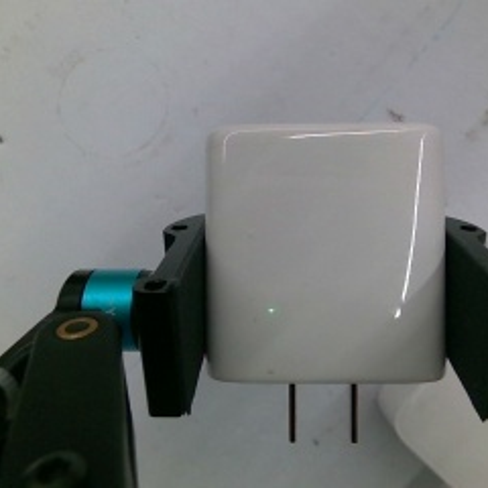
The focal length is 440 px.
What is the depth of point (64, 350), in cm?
6.5
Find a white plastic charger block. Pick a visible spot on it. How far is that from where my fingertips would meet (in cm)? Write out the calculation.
Where the fingertips would meet: pixel (320, 269), depth ≈ 11.2 cm
White plastic charger block: pixel (326, 208), depth ≈ 8.9 cm
Ahead = object depth − fingertip depth = 8.9 − 11.2 = -2.3 cm
Right of the fingertips ≈ -0.1 cm
Down from the fingertips ≈ -1.4 cm
Distance = √(ahead² + right² + down²) = √((-2.3)² + (-0.1)² + (-1.4)²) = 2.7 cm
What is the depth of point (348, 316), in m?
0.089
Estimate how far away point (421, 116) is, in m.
0.187
